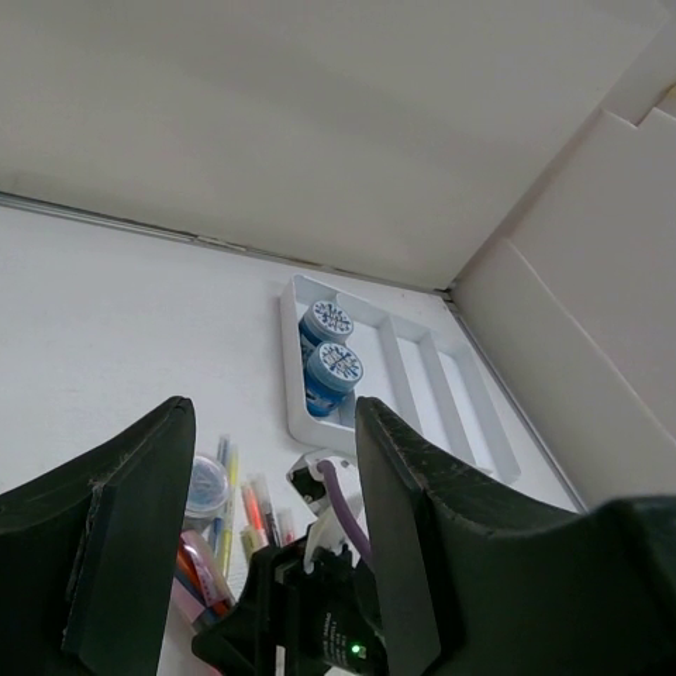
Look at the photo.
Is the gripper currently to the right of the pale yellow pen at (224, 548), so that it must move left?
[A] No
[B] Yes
[B] Yes
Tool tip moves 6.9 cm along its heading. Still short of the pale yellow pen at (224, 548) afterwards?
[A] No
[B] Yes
[B] Yes
